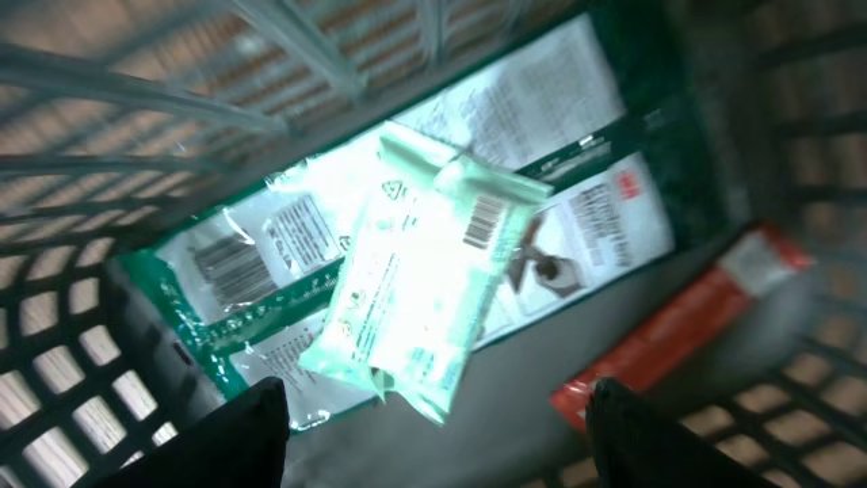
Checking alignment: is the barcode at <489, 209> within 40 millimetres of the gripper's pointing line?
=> Yes
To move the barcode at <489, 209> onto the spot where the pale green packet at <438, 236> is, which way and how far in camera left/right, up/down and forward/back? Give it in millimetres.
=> Left: 25 millimetres, down: 13 millimetres, back: 1 millimetre
